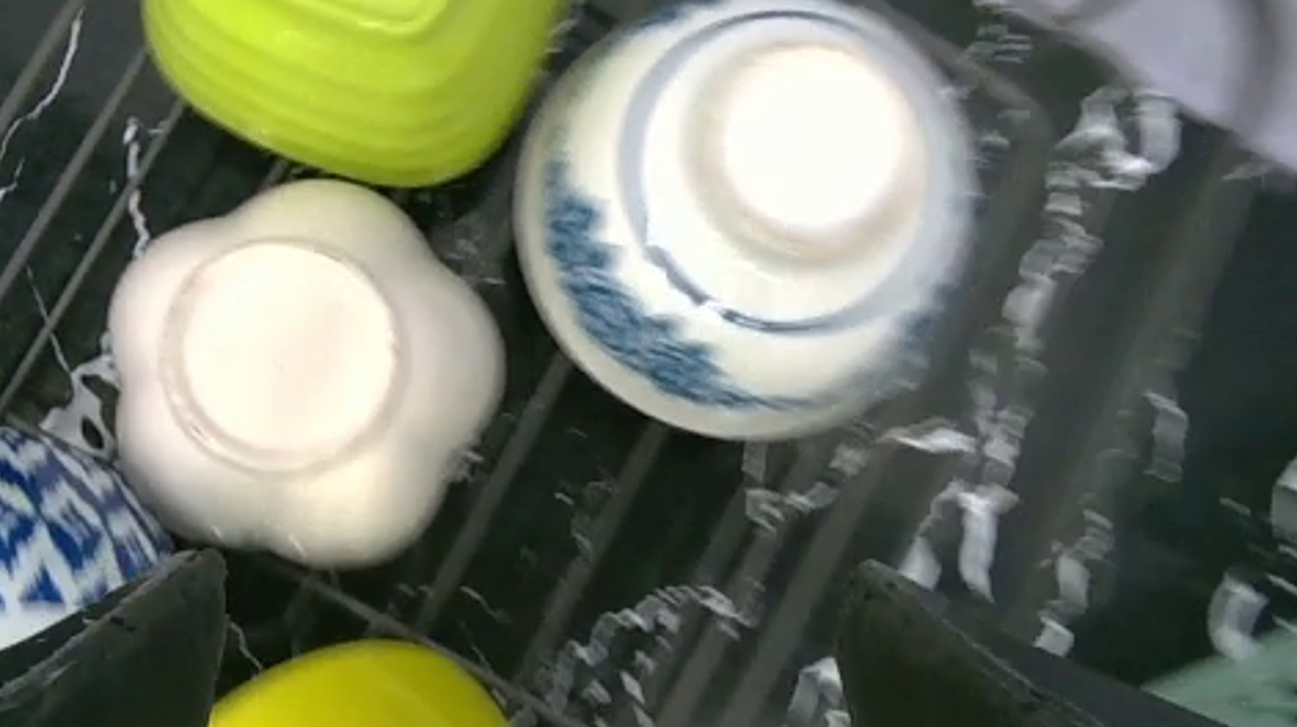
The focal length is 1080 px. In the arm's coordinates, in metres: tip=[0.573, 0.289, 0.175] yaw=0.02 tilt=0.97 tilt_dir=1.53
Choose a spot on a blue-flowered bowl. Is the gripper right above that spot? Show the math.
Blue-flowered bowl: pixel (747, 183)
Spot straight below the gripper: (475, 573)
Offset right in the image ≈ 0.056 m
Offset up in the image ≈ 0.085 m
Image right, in the arm's axes = (cos(yaw), sin(yaw)) = (cos(0.02), sin(0.02)) = (1.000, 0.020)
Image up, in the arm's axes = (-sin(yaw), cos(yaw)) = (-0.020, 1.000)
Move = offset right × image right + offset up × image up = 0.056 × (1.000, 0.020) + 0.085 × (-0.020, 1.000) = (0.054, 0.086) m
Goal = tip + move = (0.573, 0.289) + (0.054, 0.086) = (0.627, 0.375) m
Length of the move = √(0.054² + 0.086²) = 0.102 m
Lined up (within 0.02 m)? 0.102 ≥ 0.02, so no
